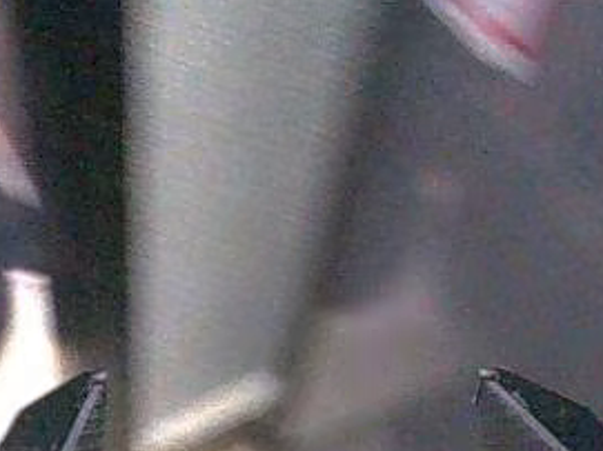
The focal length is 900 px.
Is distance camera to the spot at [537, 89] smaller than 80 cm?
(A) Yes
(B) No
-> A
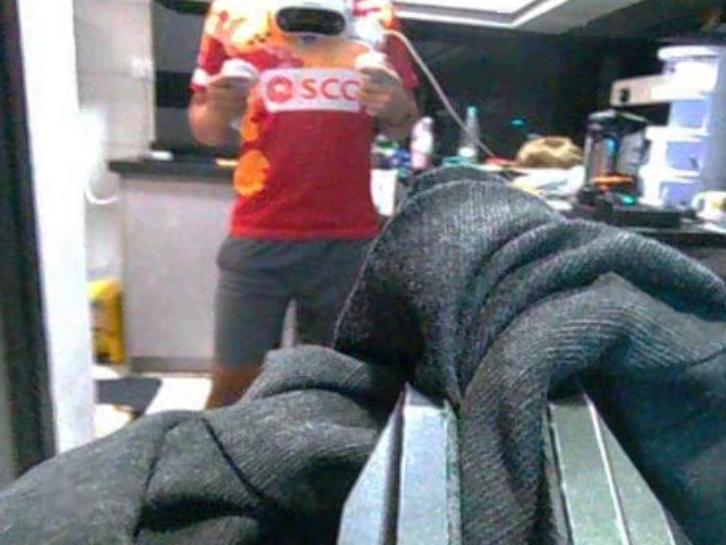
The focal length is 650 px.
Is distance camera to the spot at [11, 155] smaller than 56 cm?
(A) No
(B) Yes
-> A
